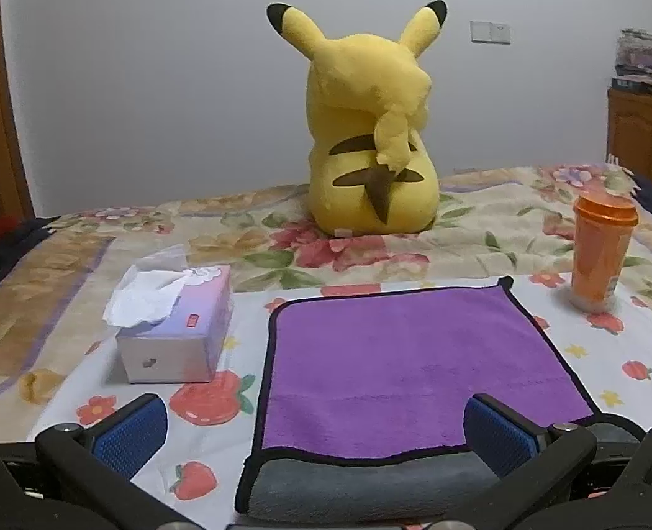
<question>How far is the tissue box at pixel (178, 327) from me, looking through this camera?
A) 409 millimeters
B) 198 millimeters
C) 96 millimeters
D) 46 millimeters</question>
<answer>A)</answer>
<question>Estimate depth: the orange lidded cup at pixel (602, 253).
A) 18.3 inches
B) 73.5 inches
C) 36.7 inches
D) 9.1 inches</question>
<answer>A)</answer>
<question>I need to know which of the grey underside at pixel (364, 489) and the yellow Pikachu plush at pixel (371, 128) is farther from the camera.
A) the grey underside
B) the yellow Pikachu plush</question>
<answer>B)</answer>
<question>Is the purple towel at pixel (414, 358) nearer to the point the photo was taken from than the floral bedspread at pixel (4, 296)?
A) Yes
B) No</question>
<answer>A)</answer>
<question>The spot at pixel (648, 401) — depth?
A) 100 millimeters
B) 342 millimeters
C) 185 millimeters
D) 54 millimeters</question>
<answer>B)</answer>
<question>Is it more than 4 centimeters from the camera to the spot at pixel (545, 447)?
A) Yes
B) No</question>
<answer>A)</answer>
